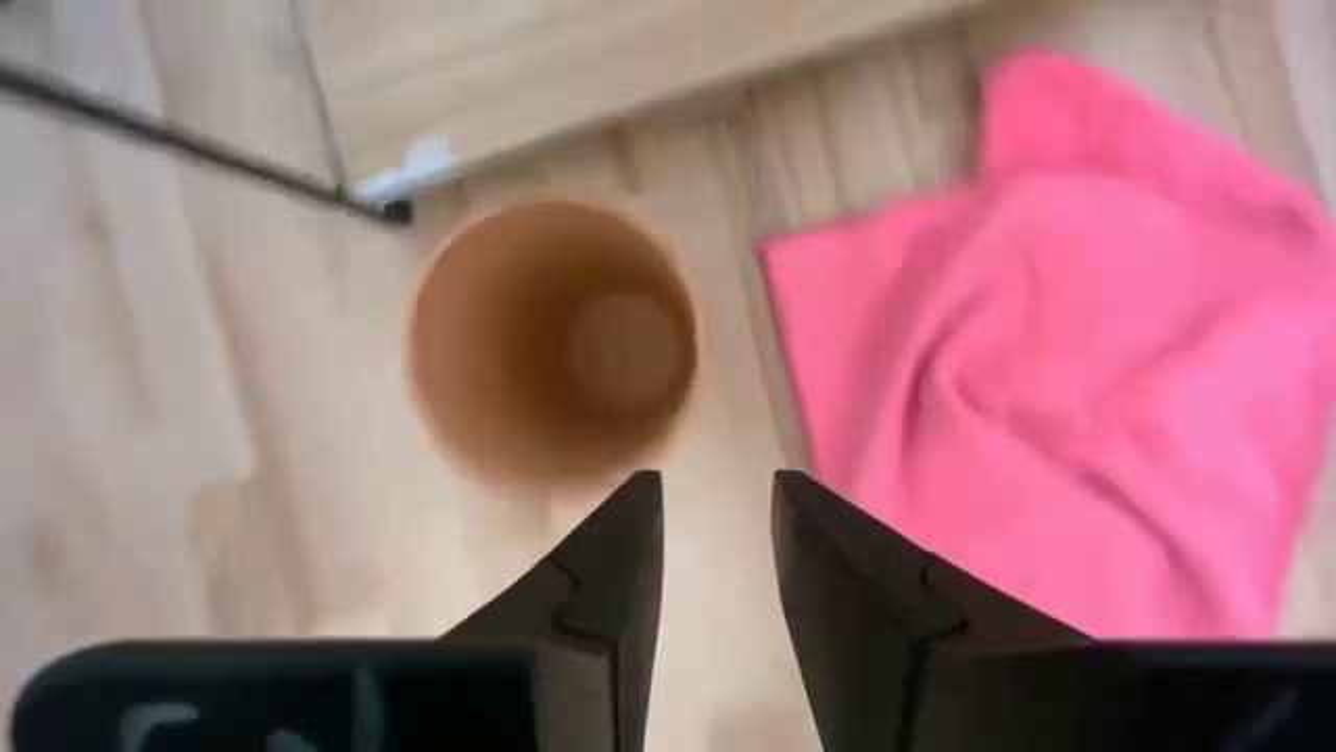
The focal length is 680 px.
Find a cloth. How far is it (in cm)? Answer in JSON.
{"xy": [1044, 358], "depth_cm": 27.0}
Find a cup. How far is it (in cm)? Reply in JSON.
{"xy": [556, 333], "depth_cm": 29.9}
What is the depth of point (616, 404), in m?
0.31
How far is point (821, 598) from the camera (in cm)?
8.2
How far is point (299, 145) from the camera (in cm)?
32.5
